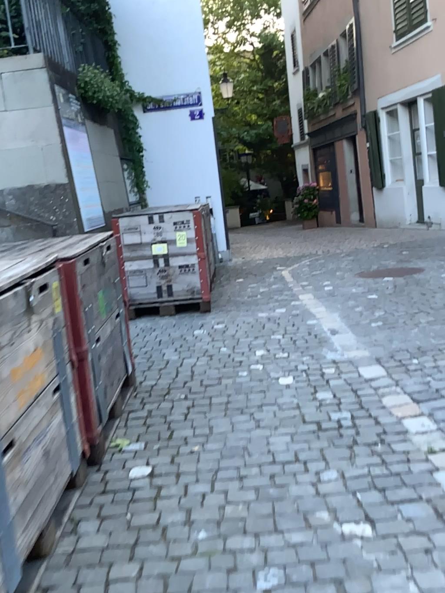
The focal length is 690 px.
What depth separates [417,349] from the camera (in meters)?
4.37

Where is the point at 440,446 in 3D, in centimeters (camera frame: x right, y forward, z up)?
(91, 292, -63)

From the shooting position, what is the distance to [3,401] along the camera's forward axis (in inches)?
80.6

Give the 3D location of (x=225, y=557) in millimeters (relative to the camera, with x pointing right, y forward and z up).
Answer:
(10, 2278, -852)

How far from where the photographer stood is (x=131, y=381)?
425 cm

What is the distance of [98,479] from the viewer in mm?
2954

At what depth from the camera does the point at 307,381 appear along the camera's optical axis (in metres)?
3.99

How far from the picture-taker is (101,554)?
236cm

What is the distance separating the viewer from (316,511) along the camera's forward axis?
2.51 m

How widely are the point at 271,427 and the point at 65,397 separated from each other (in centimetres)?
106

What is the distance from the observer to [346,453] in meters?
2.97

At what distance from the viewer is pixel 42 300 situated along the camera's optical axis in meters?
2.49

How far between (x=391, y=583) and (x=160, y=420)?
5.81ft

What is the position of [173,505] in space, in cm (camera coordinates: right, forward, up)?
(-19, 267, -80)
